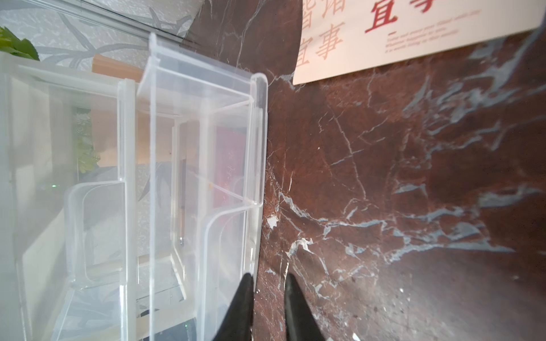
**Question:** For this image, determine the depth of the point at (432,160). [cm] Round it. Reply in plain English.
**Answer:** Looks like 11 cm.

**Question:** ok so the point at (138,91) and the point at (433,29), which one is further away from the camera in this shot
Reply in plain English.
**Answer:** That would be the point at (138,91).

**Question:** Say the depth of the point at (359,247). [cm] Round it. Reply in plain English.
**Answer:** Roughly 14 cm from the viewpoint.

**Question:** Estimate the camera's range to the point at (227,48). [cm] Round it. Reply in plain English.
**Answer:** It's roughly 32 cm from the lens.

